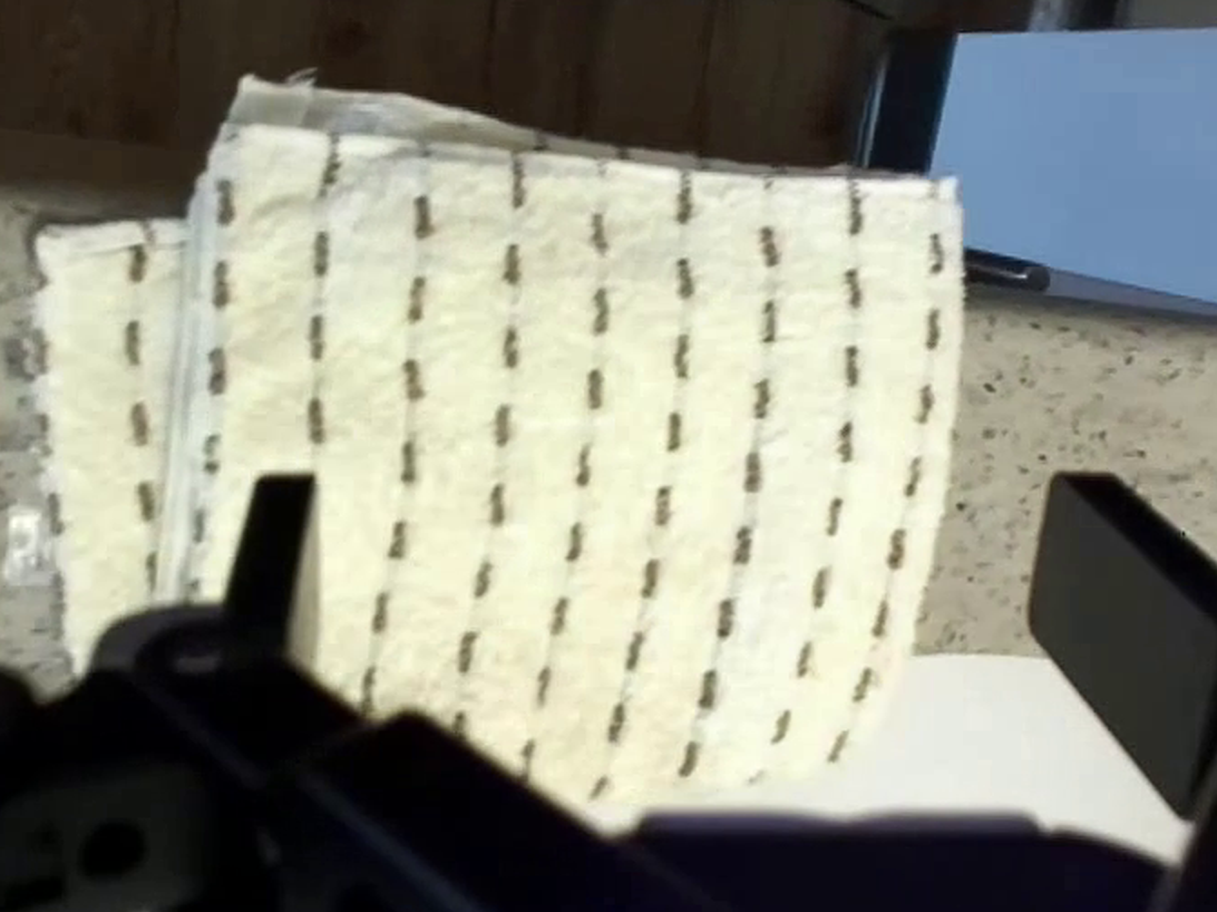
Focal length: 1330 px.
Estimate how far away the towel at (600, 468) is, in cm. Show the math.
Actual size ≈ 22.6 cm
Edges: (42, 382), (938, 521)
Size in pixels = √((938 - 42)² + (521 - 382)²) = 907 px
Depth = focal length · actual size / size in pixels = 1330 · 22.6 / 907 = 33.1 cm
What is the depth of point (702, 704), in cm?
34.8
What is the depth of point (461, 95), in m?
1.238
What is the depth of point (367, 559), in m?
0.315
